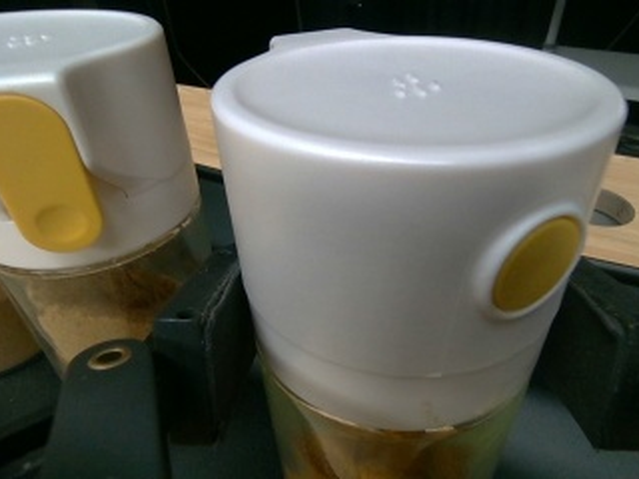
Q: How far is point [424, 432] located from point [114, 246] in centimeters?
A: 7.5
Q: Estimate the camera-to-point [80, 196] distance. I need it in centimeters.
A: 8.2
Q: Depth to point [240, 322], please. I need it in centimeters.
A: 8.1
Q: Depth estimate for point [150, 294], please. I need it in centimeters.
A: 11.3
